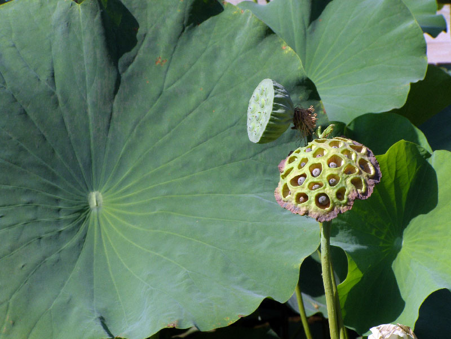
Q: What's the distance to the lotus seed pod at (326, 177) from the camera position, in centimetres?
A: Maybe 61.6 centimetres.
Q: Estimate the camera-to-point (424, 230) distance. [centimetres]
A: 88.3 centimetres.
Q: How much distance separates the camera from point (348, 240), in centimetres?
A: I'd say 89.5 centimetres.
